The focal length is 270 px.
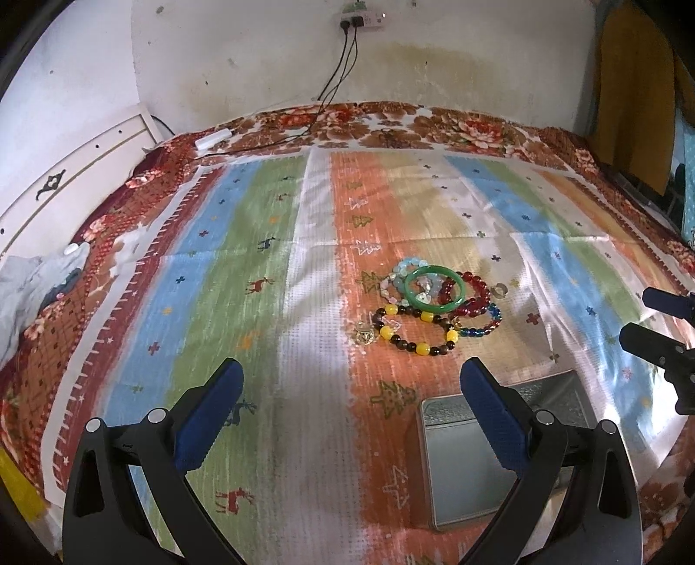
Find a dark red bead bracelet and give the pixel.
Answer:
[471,296]

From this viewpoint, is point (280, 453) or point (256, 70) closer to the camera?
point (280, 453)

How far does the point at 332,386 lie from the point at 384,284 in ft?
0.465

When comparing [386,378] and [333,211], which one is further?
[333,211]

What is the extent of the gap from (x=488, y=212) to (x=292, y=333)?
15.95 inches

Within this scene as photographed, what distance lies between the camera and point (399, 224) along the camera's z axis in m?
0.412

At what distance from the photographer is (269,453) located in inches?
7.06

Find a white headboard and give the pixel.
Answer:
(52, 183)

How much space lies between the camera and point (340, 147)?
0.688 metres

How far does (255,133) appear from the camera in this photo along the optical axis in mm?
785

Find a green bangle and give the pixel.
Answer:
[435,288]

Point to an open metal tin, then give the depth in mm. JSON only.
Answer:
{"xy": [469, 461], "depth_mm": 171}

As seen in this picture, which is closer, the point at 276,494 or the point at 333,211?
the point at 276,494

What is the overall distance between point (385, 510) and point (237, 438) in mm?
134

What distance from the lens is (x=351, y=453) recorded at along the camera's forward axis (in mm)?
185

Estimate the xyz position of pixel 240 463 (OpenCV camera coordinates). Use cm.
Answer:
(-9.2, 14.6, 17.0)

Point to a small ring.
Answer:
(501,289)

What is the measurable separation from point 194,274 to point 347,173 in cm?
38.6

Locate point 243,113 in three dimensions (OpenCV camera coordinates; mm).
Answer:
(-437, -699, 848)

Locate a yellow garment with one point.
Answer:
(630, 87)

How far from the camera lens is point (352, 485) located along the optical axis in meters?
0.164

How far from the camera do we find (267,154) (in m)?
0.673

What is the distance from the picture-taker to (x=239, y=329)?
0.270 meters
